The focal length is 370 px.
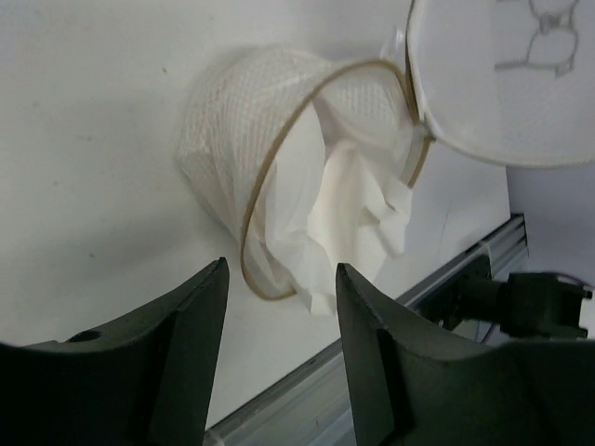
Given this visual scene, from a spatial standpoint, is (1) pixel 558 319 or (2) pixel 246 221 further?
(1) pixel 558 319

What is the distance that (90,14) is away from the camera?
23.8cm

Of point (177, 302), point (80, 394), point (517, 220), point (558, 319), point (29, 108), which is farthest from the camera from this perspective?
point (517, 220)

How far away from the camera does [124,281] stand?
0.832 ft

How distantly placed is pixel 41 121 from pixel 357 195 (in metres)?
0.205

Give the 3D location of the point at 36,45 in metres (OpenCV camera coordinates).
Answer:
(-0.158, -0.110, 0.219)

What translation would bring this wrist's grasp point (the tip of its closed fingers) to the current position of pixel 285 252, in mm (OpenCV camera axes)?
(0, -1, 71)

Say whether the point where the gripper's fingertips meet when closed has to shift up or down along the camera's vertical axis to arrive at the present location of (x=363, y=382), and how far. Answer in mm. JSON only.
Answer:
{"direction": "down", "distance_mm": 22}

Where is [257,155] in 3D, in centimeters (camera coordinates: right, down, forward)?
(-2.2, -4.1, 21.3)

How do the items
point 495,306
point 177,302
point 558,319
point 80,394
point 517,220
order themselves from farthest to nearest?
1. point 517,220
2. point 495,306
3. point 558,319
4. point 177,302
5. point 80,394

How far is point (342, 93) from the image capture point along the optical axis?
229mm

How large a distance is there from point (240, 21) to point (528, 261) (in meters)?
0.731

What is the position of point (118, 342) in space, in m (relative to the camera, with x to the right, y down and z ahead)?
(-0.034, 0.022, 0.069)

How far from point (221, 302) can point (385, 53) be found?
412 millimetres

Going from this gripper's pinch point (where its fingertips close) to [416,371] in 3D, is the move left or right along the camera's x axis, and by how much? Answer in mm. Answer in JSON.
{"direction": "right", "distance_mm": 23}

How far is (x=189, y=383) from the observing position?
0.322ft

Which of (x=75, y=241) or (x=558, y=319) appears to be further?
(x=558, y=319)

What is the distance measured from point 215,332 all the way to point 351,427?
35.2 centimetres

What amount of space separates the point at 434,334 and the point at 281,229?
0.151m

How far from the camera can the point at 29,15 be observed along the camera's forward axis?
21.7 cm

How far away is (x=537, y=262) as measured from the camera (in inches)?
28.82

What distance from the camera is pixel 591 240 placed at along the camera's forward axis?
2.127ft

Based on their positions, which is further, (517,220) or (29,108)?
(517,220)

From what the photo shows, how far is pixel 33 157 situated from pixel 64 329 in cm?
10.9

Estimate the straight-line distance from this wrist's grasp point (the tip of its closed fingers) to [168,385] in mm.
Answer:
73

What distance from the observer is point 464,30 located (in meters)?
0.231

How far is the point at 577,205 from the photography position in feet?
2.126
